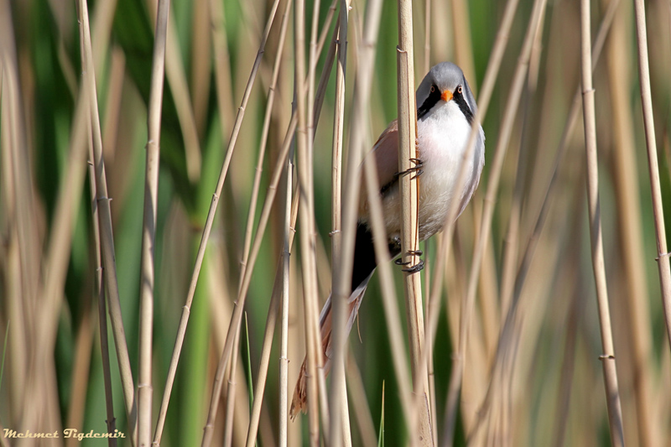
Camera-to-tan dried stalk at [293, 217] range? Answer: 33.1 centimeters from the camera.
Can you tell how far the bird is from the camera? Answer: That's 37.3 centimeters.
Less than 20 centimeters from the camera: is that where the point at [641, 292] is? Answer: no
